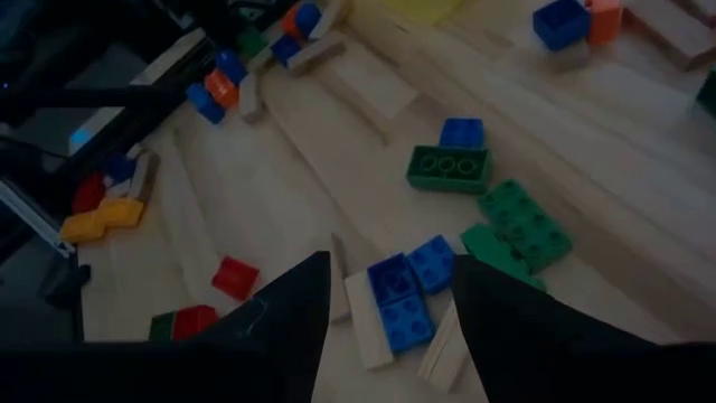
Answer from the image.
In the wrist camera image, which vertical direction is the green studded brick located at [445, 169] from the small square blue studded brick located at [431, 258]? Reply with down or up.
up
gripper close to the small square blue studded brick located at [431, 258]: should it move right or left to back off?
left
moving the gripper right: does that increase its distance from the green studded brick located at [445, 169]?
no
